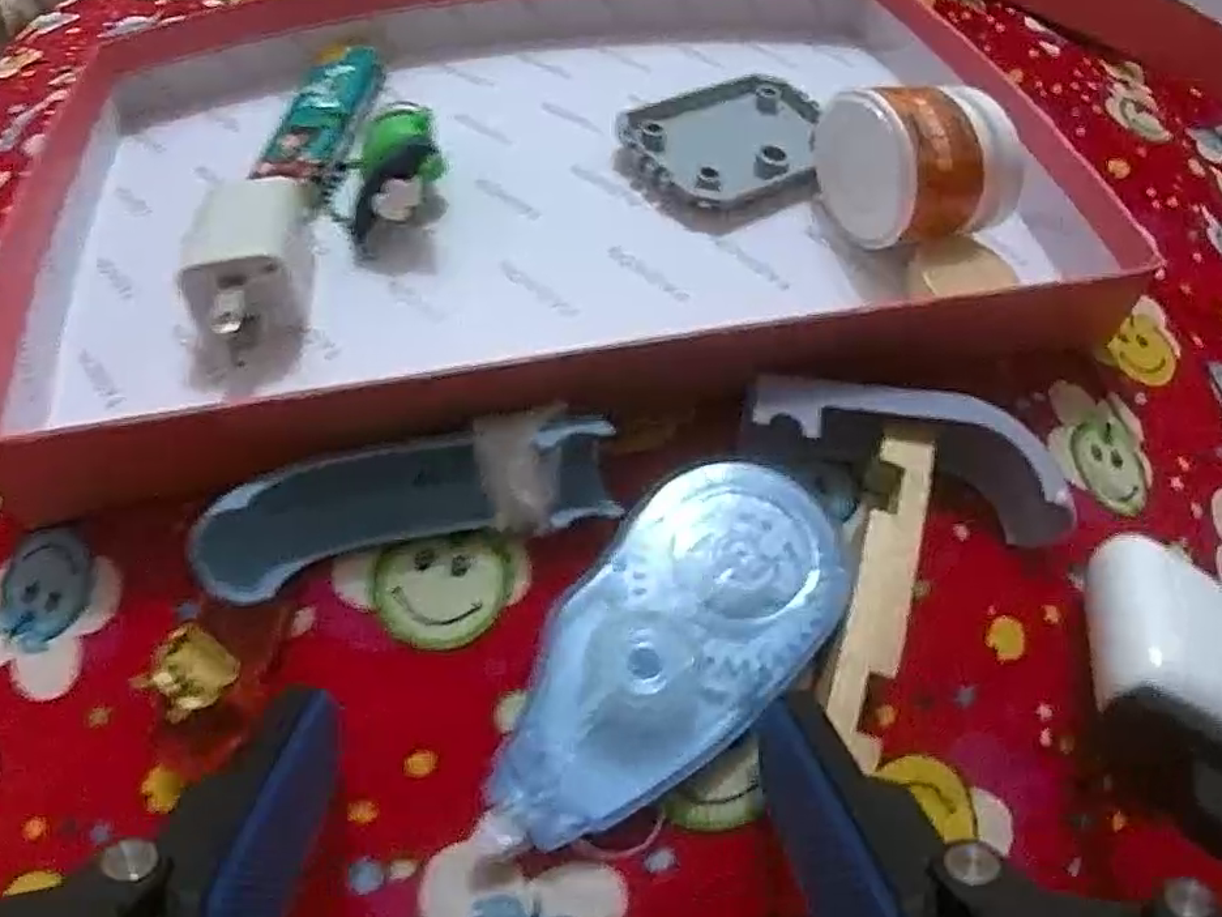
How far is the blue tape dispenser @ (725, 583) located from the grey plate @ (718, 146) (centimeters)?

A string stretched from the blue tape dispenser @ (725, 583) to the grey plate @ (718, 146) would measure 13.4 centimeters.

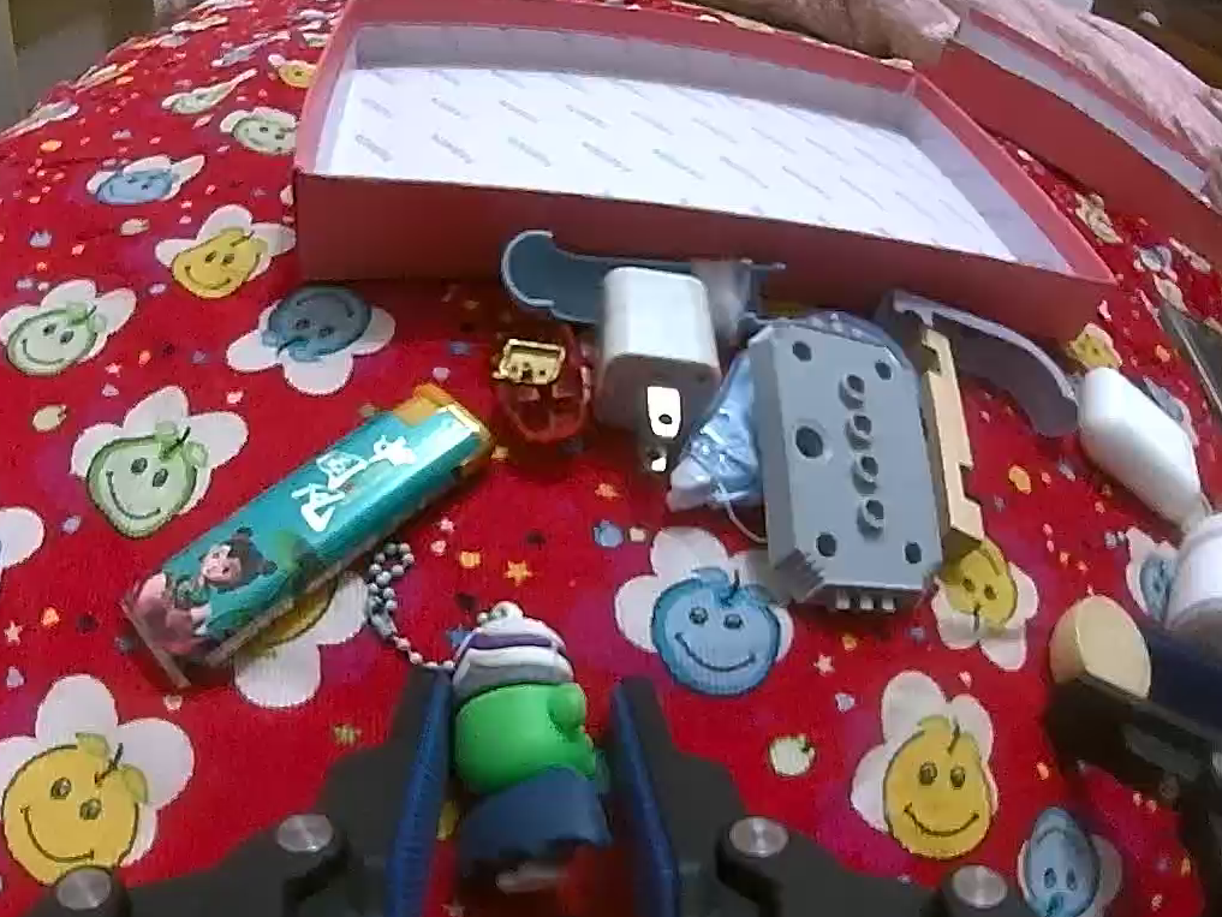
How far is the teal lighter @ (305, 528) located from the white charger plug @ (660, 371) (centimeters)?

A string stretched from the teal lighter @ (305, 528) to the white charger plug @ (660, 371) would measure 7.9 centimeters.

